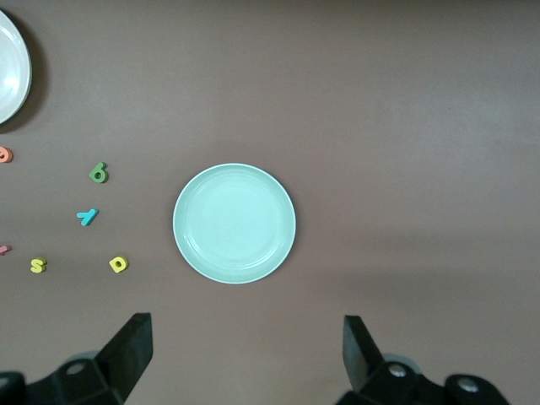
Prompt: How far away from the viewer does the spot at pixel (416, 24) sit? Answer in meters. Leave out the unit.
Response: 0.509

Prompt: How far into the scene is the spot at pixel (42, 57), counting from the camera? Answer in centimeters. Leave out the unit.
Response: 52.1

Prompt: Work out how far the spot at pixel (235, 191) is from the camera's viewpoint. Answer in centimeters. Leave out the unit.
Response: 53.9

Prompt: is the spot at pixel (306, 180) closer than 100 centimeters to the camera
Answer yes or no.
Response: Yes.

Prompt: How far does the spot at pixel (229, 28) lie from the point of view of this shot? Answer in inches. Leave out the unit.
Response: 20.2

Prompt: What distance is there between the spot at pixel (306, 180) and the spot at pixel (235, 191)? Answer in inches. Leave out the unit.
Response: 4.7

